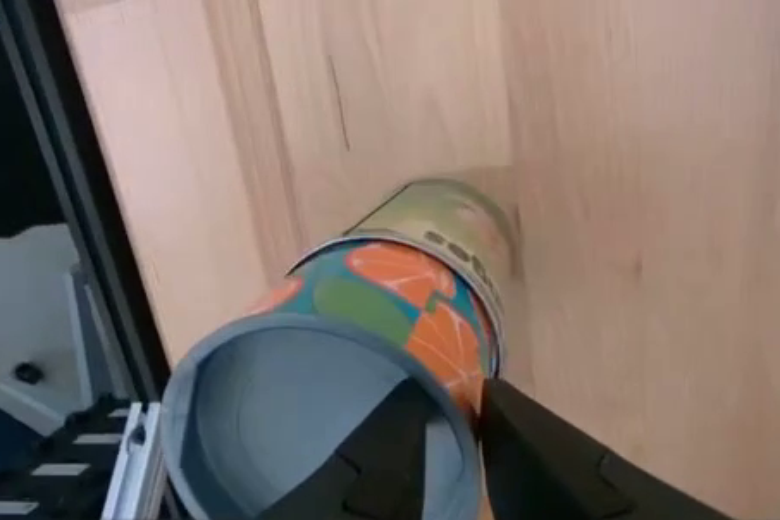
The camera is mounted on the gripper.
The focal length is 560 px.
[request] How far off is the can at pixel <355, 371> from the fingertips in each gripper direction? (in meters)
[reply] 0.020 left, 0.009 up and 0.003 back
